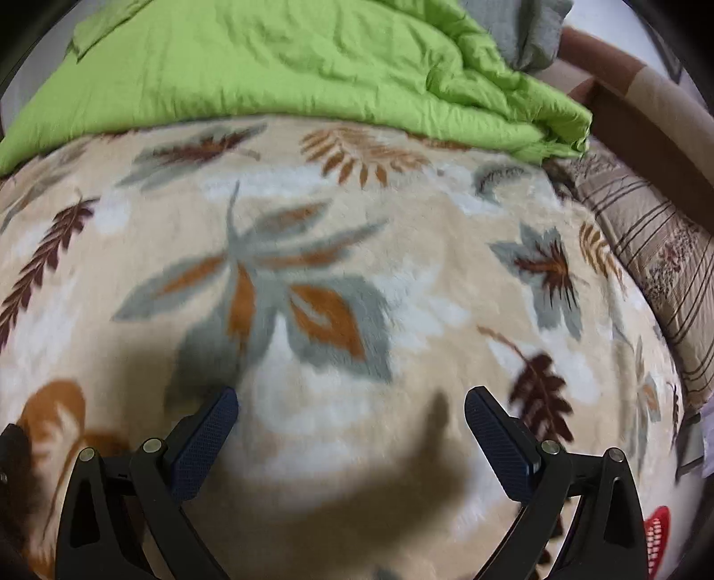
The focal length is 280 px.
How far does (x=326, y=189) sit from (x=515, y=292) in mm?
164

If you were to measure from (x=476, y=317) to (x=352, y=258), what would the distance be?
0.271 feet

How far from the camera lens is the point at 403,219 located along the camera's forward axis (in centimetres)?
17.9

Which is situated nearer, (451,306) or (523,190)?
(451,306)

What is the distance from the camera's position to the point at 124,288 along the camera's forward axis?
12.0 centimetres

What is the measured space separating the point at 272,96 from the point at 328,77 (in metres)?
0.092

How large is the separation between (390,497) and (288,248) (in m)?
0.141

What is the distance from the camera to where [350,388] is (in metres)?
0.118

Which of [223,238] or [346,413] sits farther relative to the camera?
[223,238]

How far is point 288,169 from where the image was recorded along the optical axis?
206 millimetres

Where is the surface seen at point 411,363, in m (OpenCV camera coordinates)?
(0.028, 0.026, 0.128)

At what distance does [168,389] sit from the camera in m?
0.100

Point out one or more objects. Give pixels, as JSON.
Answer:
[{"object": "red plastic mesh basket", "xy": [658, 531]}, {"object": "striped beige pillow", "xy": [661, 259]}]

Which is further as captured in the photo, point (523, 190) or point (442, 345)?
point (523, 190)

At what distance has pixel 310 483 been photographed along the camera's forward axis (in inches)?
3.58

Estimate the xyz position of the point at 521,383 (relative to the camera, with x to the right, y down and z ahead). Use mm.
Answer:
(98, 44, 133)

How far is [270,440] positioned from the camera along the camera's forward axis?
99mm

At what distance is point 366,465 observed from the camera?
0.324ft
